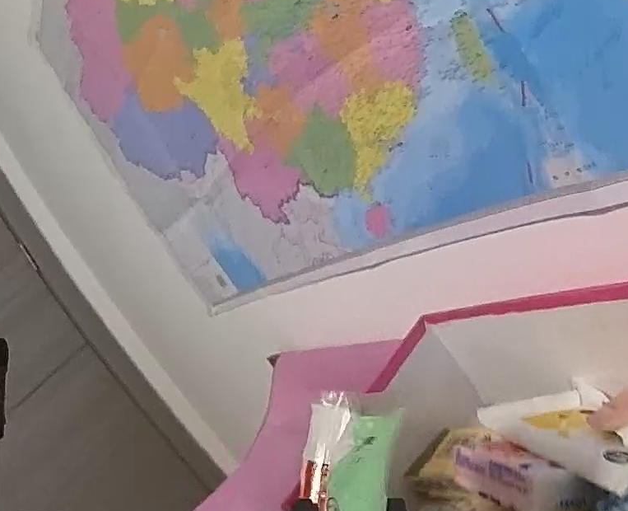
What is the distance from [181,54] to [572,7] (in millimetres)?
392

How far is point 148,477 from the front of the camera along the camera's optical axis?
54.27 inches

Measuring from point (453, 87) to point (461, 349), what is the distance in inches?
7.40

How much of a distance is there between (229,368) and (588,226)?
82.1cm

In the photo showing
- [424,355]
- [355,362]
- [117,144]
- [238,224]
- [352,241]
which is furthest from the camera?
[117,144]

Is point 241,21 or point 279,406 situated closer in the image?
point 241,21

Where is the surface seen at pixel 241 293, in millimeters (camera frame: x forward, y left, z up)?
(734, 105, -54)

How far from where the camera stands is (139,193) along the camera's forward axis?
80.1 centimetres

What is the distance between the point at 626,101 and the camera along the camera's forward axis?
0.23 meters

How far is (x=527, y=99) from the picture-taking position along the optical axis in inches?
10.89

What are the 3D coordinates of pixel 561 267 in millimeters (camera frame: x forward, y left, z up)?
(323, -170, -2)

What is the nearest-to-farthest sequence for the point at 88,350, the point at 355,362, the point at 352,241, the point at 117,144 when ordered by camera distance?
the point at 352,241
the point at 355,362
the point at 117,144
the point at 88,350

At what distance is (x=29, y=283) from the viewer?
136.0 centimetres

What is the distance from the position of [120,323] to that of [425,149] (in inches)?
51.84

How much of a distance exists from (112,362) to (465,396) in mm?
1296

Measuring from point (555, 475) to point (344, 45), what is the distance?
1.017ft

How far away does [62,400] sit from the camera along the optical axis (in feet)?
4.33

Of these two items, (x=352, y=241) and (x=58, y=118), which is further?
(x=58, y=118)

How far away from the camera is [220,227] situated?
66.0 cm

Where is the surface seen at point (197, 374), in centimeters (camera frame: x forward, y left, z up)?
(120.7, 29.1, -28.5)

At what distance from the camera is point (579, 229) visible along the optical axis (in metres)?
0.30

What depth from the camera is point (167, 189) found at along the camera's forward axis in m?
0.71

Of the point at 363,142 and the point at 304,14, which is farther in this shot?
the point at 363,142
